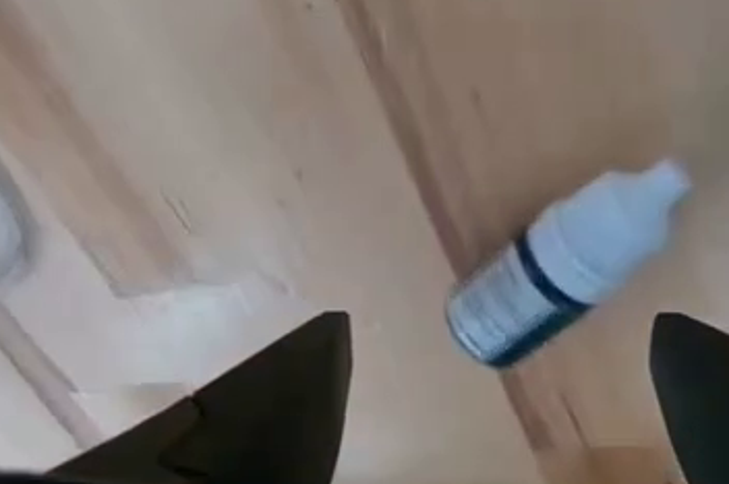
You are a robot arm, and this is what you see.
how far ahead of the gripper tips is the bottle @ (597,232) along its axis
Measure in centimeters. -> About 1.7 centimeters
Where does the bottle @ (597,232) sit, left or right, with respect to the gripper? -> Right
